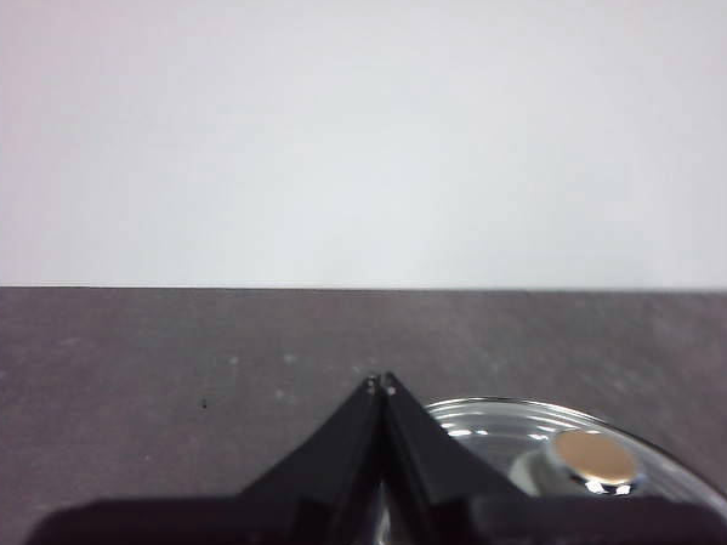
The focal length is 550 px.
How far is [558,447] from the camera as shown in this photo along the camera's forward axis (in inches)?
10.40

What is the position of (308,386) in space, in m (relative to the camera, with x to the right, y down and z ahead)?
(-0.061, 0.127, 0.612)

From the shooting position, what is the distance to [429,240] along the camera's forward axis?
2.808ft

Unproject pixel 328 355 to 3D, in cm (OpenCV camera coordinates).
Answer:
(-4.3, 10.1, 67.5)

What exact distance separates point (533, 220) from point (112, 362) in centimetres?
63.8

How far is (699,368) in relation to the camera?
75.2cm

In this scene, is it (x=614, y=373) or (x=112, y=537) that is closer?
(x=112, y=537)

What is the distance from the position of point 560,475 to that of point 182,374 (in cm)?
45.6

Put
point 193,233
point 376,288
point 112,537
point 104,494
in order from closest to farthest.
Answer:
point 112,537
point 104,494
point 193,233
point 376,288

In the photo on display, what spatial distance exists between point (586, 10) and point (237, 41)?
1.540 ft

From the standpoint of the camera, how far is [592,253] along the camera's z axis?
94.2cm

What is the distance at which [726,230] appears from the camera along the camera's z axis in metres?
0.989

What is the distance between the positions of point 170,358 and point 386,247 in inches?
14.10

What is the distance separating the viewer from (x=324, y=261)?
83.1 cm

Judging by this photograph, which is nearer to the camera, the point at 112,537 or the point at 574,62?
the point at 112,537

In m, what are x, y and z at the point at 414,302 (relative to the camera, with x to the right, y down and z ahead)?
(0.078, 0.047, 0.839)

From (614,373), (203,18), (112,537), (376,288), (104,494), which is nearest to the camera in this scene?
(112,537)

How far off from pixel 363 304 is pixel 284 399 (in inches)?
10.23

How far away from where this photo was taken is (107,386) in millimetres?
572

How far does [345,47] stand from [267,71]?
0.337 ft

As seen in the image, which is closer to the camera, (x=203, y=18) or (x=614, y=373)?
(x=203, y=18)

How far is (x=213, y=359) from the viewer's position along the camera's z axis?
0.639 metres

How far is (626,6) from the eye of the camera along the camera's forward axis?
76.1 centimetres
